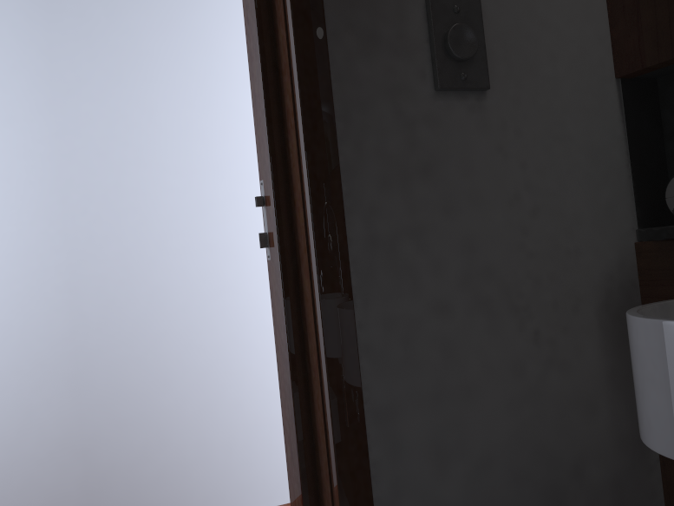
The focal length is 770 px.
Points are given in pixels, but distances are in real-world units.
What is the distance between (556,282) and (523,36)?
454 millimetres

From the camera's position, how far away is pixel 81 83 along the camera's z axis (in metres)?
2.61

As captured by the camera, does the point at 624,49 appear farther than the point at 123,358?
No

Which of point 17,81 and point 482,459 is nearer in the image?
point 482,459

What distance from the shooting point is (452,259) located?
4.31 feet

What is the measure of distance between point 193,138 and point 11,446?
46.7 inches

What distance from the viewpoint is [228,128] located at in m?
2.81

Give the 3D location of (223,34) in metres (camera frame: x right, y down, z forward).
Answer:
(-0.42, -0.81, 2.82)

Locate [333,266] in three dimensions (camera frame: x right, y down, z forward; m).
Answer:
(-0.01, 0.02, 1.22)

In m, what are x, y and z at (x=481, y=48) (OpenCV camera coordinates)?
(0.26, -0.36, 1.35)

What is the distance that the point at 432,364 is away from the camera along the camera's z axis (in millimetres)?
1286

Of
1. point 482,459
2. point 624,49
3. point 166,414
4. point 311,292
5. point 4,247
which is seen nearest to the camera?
point 311,292

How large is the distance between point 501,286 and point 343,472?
0.42 metres

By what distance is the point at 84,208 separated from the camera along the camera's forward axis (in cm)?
259

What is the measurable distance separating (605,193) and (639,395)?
0.56 meters

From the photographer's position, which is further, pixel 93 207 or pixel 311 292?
pixel 93 207

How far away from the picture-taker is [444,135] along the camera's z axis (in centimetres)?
132

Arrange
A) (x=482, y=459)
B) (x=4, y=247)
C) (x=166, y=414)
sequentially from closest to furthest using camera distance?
(x=482, y=459) → (x=4, y=247) → (x=166, y=414)

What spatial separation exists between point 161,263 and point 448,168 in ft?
5.24

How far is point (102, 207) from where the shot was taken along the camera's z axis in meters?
2.61

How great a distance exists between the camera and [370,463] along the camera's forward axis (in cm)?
123

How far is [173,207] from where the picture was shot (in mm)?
2714

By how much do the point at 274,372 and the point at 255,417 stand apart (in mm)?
171
